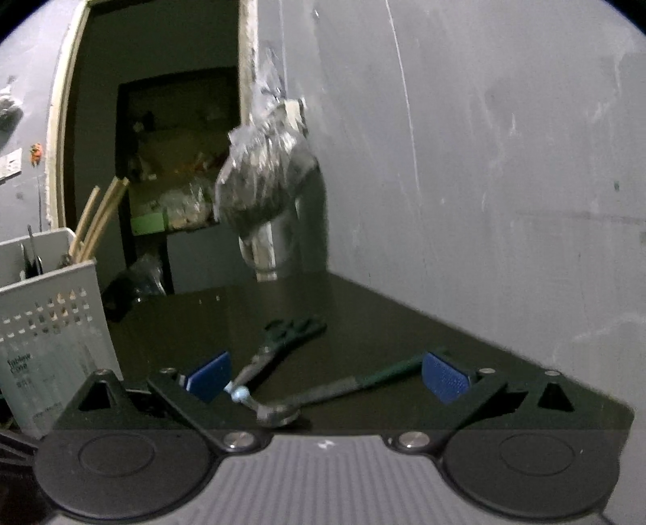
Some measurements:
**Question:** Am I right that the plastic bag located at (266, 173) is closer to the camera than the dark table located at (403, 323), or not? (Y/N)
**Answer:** N

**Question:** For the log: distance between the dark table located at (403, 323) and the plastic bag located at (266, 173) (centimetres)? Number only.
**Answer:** 43.1

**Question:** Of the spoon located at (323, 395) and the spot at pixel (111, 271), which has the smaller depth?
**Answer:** spoon located at (323, 395)

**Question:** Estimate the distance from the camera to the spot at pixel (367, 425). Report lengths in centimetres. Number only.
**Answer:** 19.8

